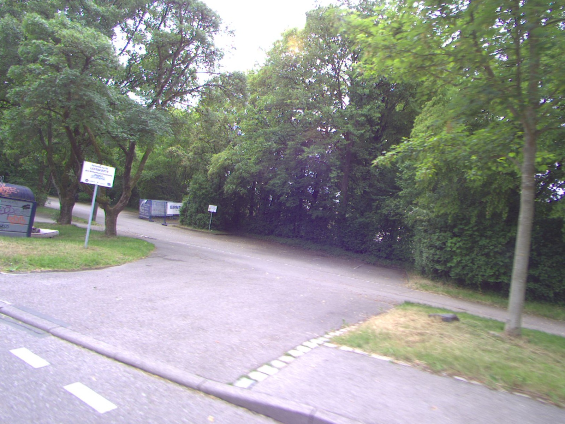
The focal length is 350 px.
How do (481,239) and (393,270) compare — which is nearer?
(481,239)

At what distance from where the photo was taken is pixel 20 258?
6.94 metres

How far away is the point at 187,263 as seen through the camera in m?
10.4

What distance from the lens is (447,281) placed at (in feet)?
41.7

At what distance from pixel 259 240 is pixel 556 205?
20925 millimetres

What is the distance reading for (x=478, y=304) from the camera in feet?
33.0

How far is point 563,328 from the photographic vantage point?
310 inches

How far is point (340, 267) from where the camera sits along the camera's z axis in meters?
16.0

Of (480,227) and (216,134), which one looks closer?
(480,227)

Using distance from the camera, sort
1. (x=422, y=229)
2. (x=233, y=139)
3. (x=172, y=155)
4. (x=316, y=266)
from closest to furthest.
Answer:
(x=422, y=229) < (x=316, y=266) < (x=233, y=139) < (x=172, y=155)

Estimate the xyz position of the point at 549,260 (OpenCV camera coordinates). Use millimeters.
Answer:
(8766, 1520, 10827)

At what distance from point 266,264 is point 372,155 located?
43.4 feet

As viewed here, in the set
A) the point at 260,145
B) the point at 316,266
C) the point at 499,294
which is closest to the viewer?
the point at 499,294

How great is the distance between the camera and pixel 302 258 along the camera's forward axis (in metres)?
18.3

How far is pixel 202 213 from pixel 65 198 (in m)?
14.0

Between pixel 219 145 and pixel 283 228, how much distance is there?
26.8 feet

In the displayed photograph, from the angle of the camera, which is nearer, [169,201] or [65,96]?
[65,96]

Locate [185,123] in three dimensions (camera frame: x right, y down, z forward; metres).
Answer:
(-4.34, -3.85, 16.23)

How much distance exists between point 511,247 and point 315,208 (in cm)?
1435

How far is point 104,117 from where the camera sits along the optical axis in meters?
9.37

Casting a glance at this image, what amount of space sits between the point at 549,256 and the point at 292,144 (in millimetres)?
12677

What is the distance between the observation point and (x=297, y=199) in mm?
24981

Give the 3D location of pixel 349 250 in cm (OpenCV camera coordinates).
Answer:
(449, 245, 2294)
